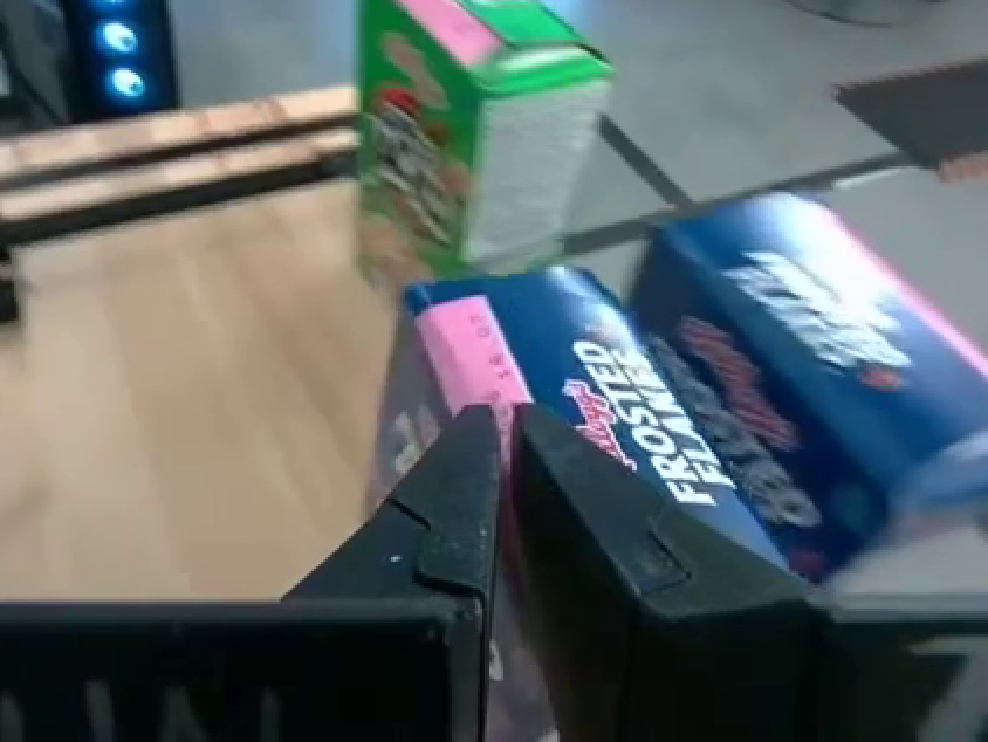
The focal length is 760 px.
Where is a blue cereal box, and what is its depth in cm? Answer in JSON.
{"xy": [876, 434], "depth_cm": 12.1}
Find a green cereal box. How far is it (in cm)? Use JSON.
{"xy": [485, 78], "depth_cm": 18.4}
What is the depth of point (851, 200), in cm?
200.4
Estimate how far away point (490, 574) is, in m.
0.064
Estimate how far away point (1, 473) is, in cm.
38.8
